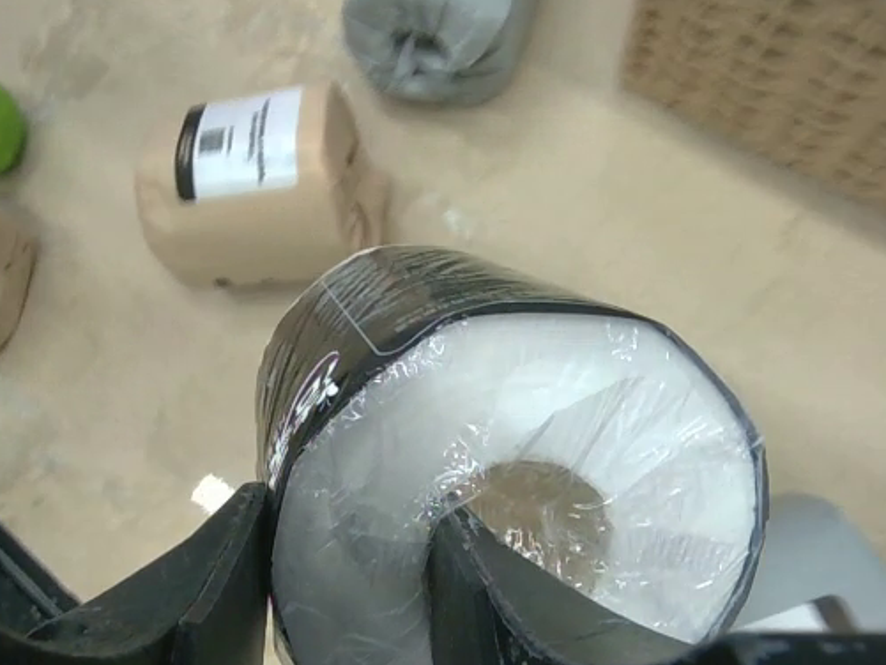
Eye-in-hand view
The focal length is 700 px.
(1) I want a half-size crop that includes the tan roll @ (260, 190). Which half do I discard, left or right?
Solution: Right.
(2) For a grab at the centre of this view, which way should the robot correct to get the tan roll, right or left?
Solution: Left.
